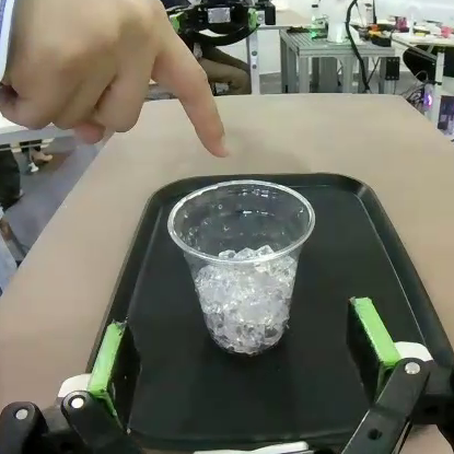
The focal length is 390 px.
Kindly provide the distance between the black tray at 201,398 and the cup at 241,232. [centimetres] 12.5
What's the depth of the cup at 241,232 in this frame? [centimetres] 29.4
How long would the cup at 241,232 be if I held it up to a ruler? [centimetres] 11.8
